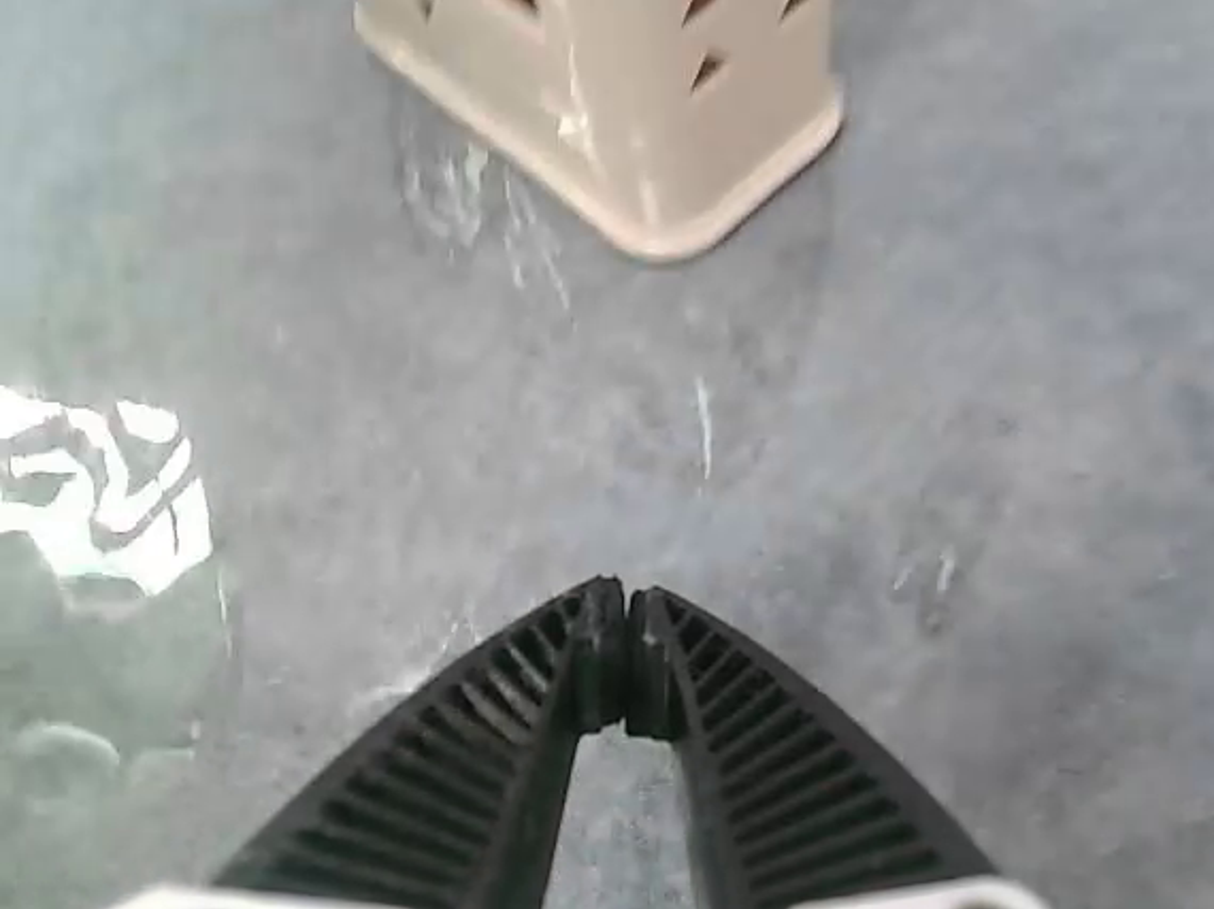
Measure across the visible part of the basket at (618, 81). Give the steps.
Actual span ~ 10.9 cm
Edge pixels: (433, 102), (842, 102)
Span in the image = 842 - 433 = 409 px
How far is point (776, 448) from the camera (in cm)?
20.7
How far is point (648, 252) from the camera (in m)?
0.232
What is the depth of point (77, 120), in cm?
28.4
